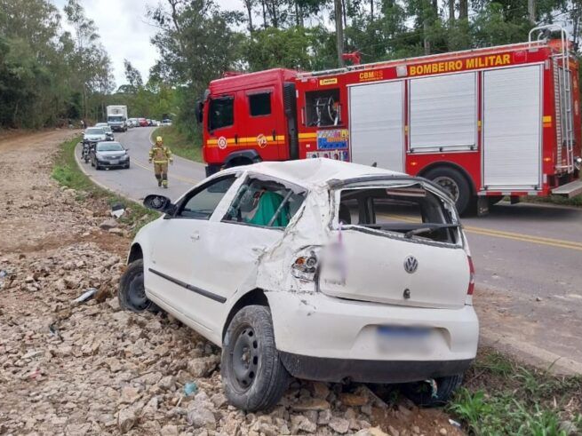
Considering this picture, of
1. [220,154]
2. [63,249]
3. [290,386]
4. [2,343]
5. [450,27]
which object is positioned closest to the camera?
[290,386]

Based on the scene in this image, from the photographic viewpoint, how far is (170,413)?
378 centimetres

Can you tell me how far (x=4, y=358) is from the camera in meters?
4.90

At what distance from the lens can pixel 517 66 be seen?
418 inches

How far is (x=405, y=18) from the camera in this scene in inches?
1144

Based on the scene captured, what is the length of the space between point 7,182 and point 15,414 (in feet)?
62.7

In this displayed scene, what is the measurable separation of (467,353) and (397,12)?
27.6 metres

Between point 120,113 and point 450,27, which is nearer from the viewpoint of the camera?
point 450,27

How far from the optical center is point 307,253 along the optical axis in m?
3.51

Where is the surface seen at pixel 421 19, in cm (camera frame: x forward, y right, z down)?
(2781, 608, -927)

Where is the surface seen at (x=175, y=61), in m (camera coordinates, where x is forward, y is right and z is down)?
(41.76, -8.08, -10.94)

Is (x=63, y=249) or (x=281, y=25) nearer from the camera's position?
(x=63, y=249)

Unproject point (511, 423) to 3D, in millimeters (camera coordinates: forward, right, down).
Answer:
(3638, 1343, 1251)

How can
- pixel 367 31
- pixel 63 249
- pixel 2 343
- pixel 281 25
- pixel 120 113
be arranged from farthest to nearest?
1. pixel 120 113
2. pixel 281 25
3. pixel 367 31
4. pixel 63 249
5. pixel 2 343

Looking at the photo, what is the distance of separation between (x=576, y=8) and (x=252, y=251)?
89.8 ft

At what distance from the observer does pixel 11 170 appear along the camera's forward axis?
26290 mm

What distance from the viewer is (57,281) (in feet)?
23.8

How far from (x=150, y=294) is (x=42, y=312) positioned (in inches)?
63.5

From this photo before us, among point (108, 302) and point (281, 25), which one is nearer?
point (108, 302)

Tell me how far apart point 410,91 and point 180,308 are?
8.51 metres

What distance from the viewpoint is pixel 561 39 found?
10.9 metres

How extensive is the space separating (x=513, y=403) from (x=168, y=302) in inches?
108

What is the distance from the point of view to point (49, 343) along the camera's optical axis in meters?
5.29
